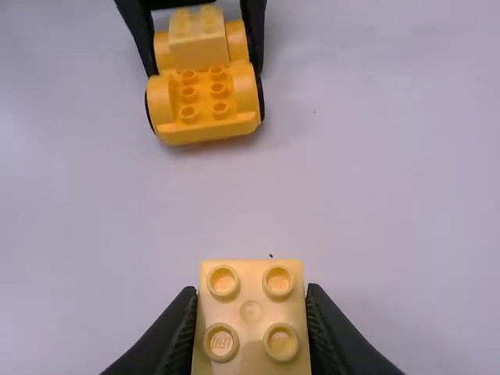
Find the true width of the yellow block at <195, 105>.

roughly 5.5cm

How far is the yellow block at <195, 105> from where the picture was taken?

Depth: 16.0cm.

